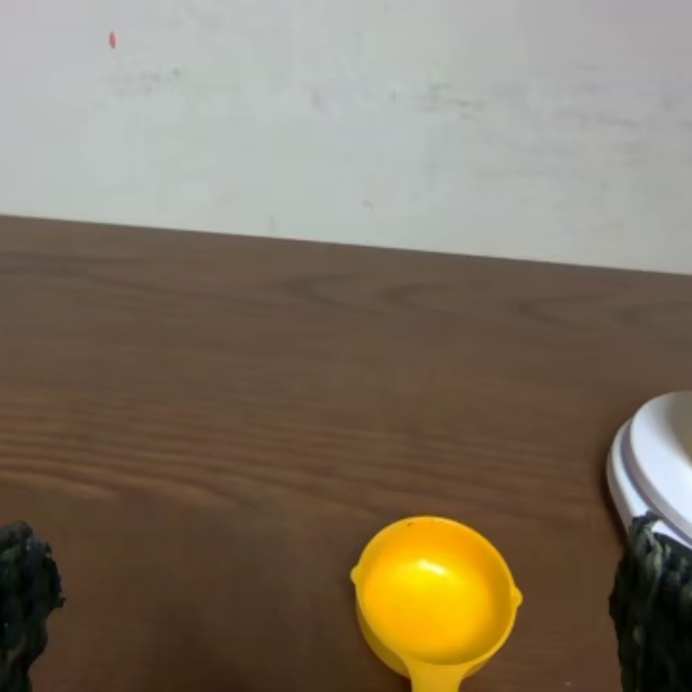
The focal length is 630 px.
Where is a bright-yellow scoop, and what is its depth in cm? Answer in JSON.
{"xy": [439, 596], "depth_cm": 27.0}
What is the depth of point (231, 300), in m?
0.495
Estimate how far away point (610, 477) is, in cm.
33.8
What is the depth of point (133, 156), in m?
0.567
